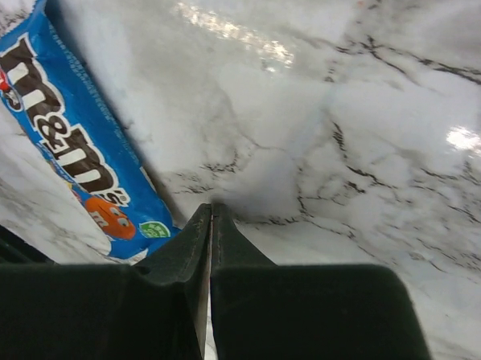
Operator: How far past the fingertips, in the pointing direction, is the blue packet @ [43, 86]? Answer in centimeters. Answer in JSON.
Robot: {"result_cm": 2.7}
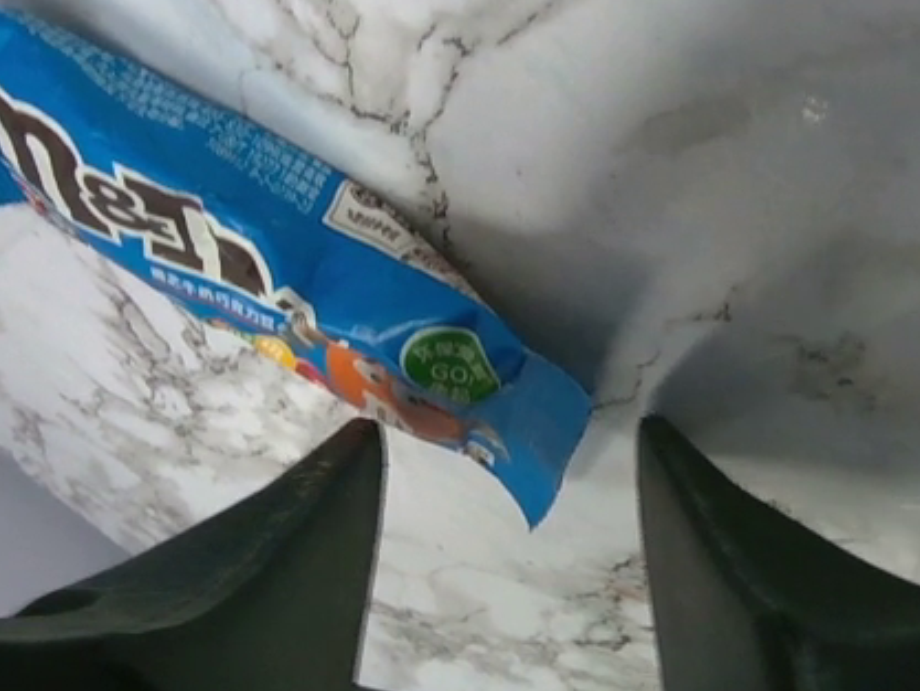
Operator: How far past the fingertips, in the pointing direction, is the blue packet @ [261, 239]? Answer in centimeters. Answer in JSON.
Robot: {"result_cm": 1.5}
